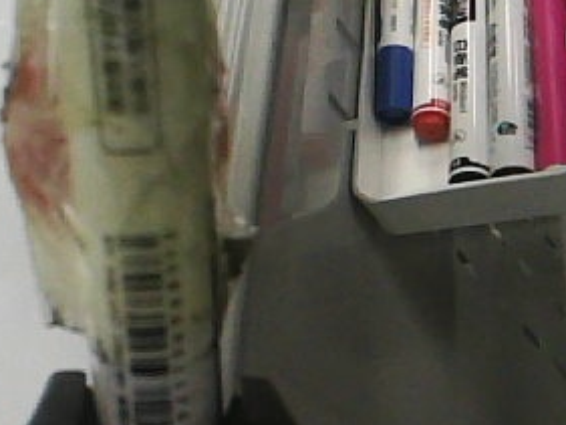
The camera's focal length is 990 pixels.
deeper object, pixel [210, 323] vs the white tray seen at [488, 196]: white tray seen at [488, 196]
